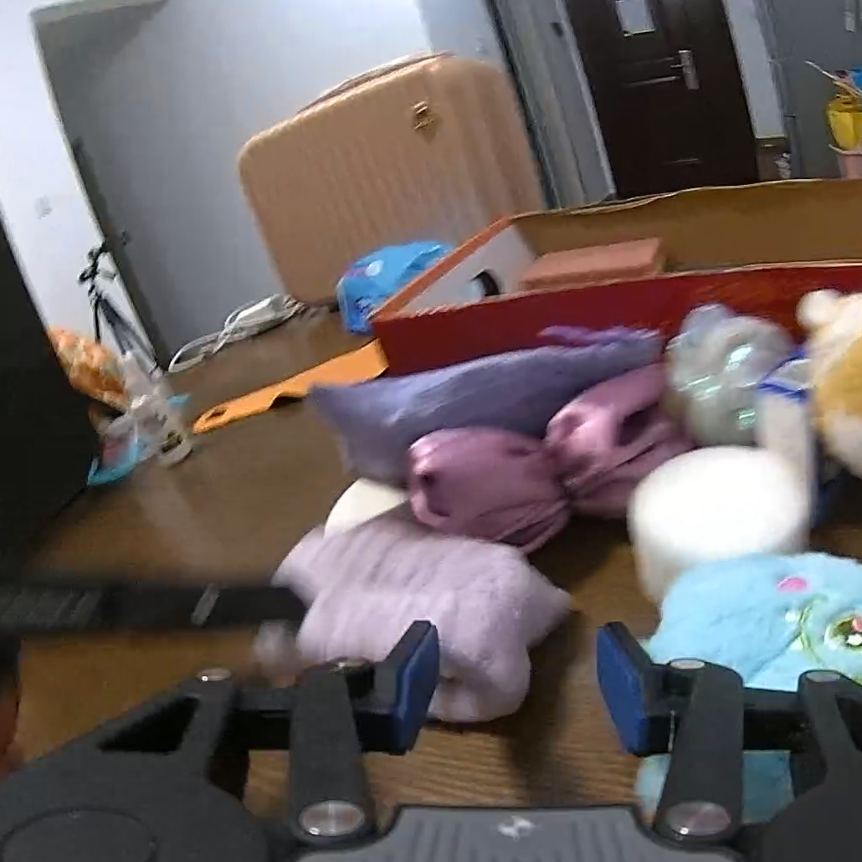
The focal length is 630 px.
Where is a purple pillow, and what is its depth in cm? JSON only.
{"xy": [475, 388], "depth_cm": 23.1}
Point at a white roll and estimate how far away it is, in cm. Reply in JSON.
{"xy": [718, 505], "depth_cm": 18.7}
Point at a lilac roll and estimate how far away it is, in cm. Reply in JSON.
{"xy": [417, 597], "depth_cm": 18.7}
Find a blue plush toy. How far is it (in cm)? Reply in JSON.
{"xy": [810, 639], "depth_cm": 13.3}
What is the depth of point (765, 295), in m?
0.244
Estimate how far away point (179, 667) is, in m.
0.240
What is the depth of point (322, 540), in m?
0.220
